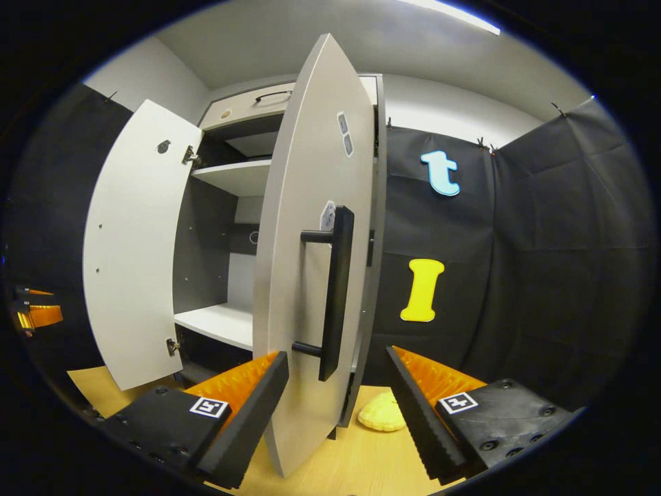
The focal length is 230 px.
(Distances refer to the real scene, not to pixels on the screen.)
Judging from the image, how far is the spot at (244, 333) from the spot at (222, 335)? Reply in plain English.
About 6.0 cm.
Does the gap between the lens and the spot at (459, 317) exceed 57 cm? Write 1 for yes and 0 for no.
1
The spot at (244, 333) is how far from the camera? Reply in plain English.
About 47.4 cm from the camera.
